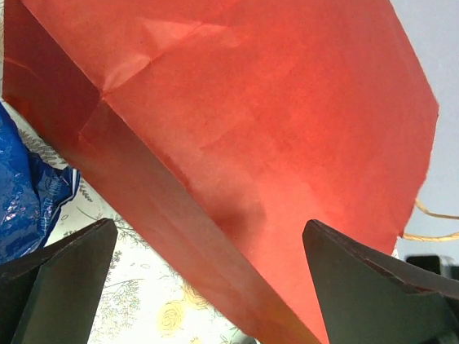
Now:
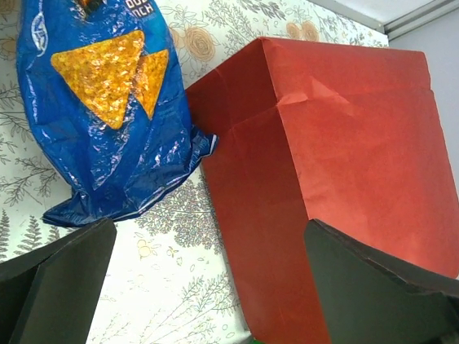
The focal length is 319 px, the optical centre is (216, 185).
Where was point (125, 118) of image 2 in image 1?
out of view
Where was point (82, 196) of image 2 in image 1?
out of view
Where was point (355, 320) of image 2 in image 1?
on the gripper
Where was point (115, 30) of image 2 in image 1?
out of view
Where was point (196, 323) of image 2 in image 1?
out of view
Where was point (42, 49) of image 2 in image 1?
out of view
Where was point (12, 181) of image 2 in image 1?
out of view
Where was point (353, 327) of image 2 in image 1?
on the gripper
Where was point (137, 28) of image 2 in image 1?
out of view
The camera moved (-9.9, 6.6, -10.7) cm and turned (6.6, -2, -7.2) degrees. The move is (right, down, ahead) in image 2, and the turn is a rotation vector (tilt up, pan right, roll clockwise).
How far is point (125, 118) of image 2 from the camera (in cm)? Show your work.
Match in image 1: out of view, so can't triangulate
Estimated depth: about 24.8 cm
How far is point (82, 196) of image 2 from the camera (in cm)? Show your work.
Match in image 1: out of view, so can't triangulate
Estimated depth: about 21.9 cm
